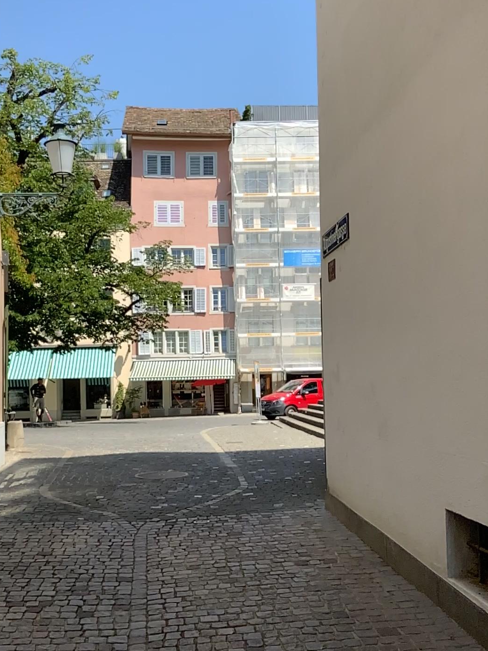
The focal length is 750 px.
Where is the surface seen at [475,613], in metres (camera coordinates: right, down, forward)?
(1.18, 1.46, 3.76)

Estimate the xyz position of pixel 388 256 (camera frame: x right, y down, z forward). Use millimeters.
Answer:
(956, -451, 5025)

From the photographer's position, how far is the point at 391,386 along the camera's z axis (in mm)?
4991

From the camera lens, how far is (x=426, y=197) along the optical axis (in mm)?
4318

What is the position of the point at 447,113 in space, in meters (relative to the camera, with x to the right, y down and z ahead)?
(1.06, -1.10, 3.98)

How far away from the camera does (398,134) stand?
477 cm

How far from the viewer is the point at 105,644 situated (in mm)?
3707

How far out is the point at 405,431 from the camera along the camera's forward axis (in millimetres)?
4699

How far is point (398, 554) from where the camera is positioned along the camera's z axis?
4.90 meters

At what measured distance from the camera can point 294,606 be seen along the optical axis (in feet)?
13.8

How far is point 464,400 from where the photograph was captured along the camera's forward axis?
382 cm

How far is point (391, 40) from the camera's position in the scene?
4863mm
